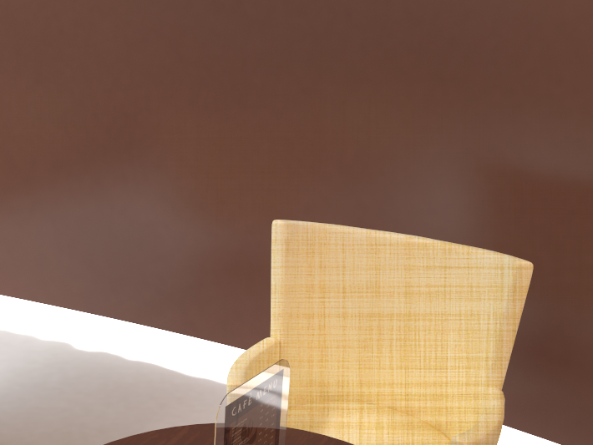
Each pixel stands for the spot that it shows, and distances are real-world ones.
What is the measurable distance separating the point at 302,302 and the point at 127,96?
1.66 metres

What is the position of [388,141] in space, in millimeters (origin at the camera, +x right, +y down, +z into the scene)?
(364, -319, 2925)

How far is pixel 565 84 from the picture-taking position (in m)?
2.56

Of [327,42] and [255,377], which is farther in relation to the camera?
[327,42]

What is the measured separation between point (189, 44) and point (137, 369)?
4.84ft

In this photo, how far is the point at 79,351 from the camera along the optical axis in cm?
353

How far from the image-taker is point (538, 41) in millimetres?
2579

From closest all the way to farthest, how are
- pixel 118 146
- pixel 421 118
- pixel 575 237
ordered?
1. pixel 575 237
2. pixel 421 118
3. pixel 118 146

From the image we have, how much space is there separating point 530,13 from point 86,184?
2.14 m

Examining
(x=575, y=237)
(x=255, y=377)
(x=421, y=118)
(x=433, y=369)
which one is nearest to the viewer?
(x=255, y=377)

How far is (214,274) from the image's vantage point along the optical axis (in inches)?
134

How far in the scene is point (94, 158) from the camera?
11.6 feet

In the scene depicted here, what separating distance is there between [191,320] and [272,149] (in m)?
0.94

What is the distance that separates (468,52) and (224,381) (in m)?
1.75

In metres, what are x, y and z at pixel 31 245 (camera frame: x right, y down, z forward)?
(-1.34, 0.12, 3.76)

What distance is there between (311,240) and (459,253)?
1.40 feet

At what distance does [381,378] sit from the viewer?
2.24 m

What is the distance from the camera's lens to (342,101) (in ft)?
9.78

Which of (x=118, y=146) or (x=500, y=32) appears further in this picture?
(x=118, y=146)

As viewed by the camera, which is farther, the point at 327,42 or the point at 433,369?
the point at 327,42

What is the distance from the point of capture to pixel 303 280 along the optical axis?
7.11ft

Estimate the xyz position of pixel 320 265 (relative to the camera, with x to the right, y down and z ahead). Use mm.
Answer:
(70, 126, 2183)

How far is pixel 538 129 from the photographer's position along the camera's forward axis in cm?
263
